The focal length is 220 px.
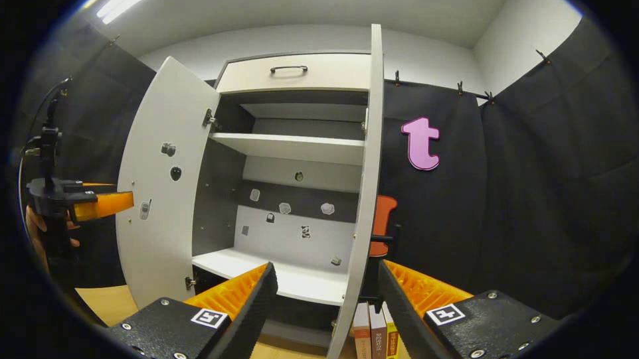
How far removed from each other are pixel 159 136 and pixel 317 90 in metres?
0.450

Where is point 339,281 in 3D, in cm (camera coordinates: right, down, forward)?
(6.0, 35.9, 59.3)

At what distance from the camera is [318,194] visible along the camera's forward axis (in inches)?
30.18

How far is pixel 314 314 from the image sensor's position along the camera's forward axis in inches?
21.05

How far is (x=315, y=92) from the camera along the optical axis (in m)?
0.553

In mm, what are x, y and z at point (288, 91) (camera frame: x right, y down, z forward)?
(-90, -285, 560)

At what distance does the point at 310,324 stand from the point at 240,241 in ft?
1.474

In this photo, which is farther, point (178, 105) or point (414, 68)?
point (414, 68)

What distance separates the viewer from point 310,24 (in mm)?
1901

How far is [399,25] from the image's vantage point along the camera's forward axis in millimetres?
1700

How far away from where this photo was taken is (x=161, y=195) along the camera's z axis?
44.5 centimetres

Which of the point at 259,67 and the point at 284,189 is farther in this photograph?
the point at 284,189

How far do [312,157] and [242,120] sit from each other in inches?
13.14

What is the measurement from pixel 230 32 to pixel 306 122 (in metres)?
2.384

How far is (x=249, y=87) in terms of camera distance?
1.863 ft

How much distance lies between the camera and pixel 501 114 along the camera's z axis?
0.759 metres

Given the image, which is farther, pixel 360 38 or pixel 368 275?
pixel 360 38

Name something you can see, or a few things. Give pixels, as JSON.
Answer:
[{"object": "books", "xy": [372, 335]}]
